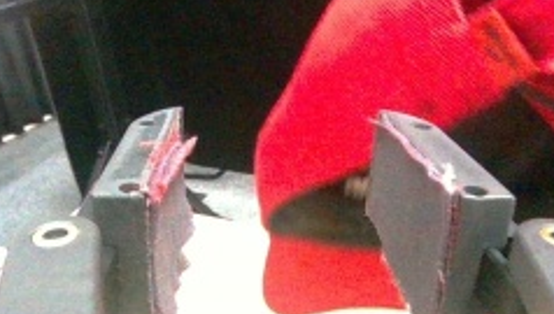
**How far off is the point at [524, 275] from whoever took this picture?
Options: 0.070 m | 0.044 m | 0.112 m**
0.070 m

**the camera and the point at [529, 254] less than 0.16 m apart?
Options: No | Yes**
Yes

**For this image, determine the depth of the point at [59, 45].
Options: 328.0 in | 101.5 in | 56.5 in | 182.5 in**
56.5 in

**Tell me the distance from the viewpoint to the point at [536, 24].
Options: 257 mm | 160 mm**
160 mm

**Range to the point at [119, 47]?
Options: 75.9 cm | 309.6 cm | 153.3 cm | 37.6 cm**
153.3 cm

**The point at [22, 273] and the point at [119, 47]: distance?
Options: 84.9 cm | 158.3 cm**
158.3 cm

